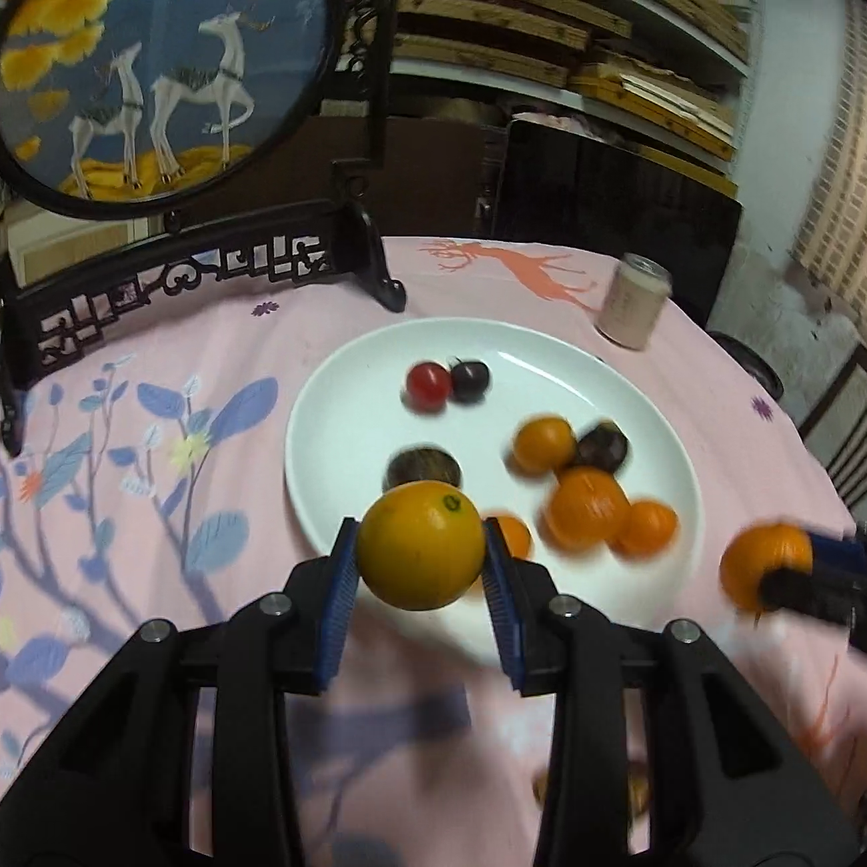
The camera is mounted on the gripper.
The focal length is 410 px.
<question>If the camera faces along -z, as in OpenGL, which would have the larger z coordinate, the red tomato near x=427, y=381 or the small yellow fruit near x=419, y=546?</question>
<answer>The small yellow fruit.</answer>
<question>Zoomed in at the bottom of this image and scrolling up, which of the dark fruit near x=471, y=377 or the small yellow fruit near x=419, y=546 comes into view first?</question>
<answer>The small yellow fruit.</answer>
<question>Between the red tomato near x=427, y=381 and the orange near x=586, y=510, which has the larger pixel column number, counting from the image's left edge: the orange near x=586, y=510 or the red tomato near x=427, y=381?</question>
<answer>The orange.</answer>
